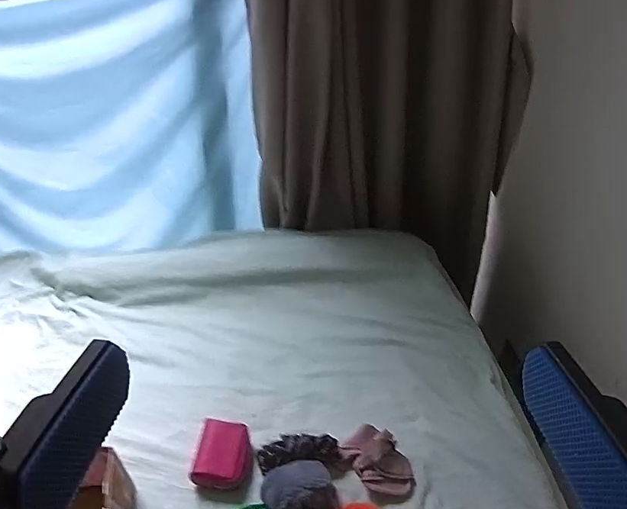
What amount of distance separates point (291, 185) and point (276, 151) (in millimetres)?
79

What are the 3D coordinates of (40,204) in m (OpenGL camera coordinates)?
(-0.756, 0.123, -1.132)

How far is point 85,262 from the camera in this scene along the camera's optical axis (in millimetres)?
902

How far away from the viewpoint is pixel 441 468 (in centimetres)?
57.1

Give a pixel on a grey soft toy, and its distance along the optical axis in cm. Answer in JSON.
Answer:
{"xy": [301, 501], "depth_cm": 48.6}

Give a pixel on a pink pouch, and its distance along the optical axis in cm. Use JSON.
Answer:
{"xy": [221, 453], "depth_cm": 57.1}

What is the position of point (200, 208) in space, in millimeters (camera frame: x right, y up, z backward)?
(-300, 119, -1217)

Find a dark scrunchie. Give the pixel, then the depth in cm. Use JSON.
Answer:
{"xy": [299, 449], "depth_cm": 56.9}

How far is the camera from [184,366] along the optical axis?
0.738 meters

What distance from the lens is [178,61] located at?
0.998 metres

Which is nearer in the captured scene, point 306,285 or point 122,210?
point 306,285

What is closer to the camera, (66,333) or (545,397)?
(545,397)

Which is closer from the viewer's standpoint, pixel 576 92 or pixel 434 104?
pixel 576 92

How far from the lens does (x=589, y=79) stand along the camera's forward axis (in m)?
0.621

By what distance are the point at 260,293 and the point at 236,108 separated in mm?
483

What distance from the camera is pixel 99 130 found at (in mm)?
1055

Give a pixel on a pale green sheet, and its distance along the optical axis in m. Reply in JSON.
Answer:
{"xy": [246, 326], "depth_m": 0.810}

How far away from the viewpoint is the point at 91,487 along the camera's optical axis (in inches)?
21.20

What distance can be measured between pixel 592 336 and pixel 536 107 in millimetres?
438

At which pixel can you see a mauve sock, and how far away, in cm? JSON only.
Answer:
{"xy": [383, 461], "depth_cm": 55.7}

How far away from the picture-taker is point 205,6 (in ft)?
3.079

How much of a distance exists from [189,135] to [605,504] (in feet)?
3.759
